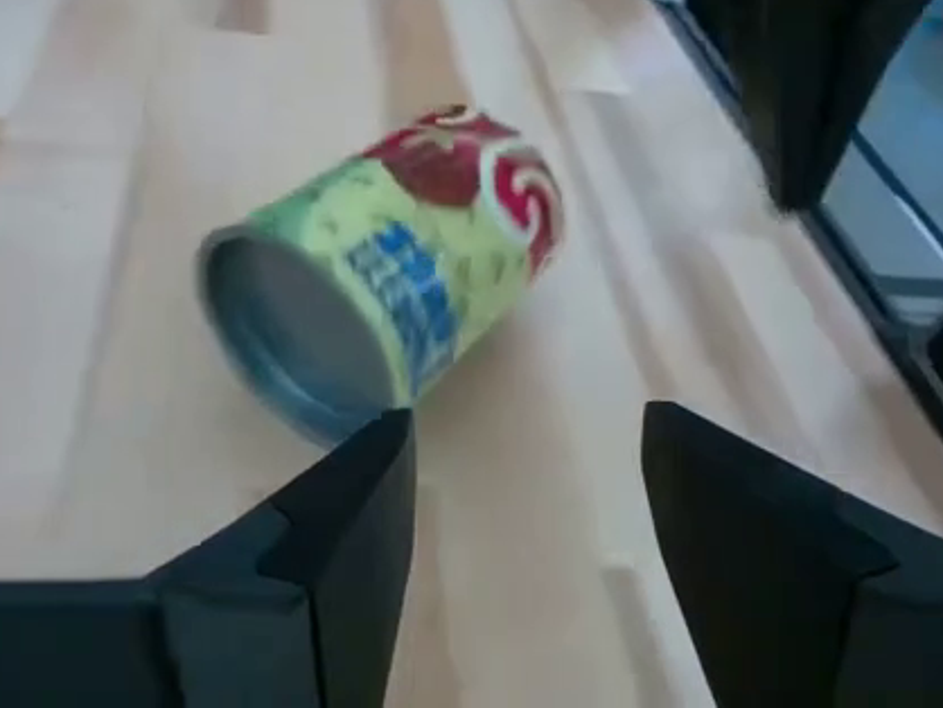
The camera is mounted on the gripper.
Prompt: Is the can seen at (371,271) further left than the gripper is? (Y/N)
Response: Y.

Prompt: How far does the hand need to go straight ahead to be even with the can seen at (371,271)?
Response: Approx. 5.1 centimeters.

